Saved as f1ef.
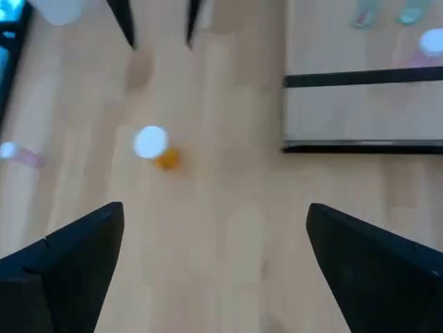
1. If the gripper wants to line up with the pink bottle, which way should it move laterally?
left
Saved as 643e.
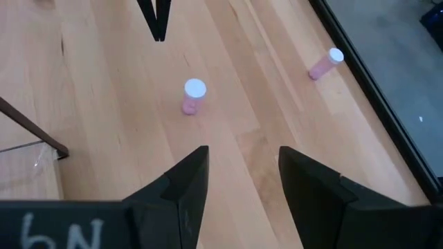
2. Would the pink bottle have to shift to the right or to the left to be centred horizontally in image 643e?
left
